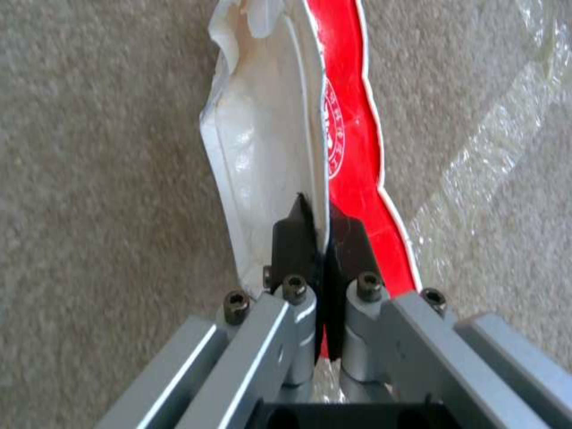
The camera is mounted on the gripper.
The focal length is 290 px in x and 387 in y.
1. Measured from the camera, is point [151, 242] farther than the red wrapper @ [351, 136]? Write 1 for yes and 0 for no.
0
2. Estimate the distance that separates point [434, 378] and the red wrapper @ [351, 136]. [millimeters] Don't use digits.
one hundred fourteen millimetres
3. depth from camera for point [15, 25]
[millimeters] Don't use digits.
one hundred fourteen millimetres
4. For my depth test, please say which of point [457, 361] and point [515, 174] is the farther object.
point [515, 174]
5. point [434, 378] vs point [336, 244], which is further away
point [336, 244]
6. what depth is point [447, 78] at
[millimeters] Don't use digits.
two hundred one millimetres
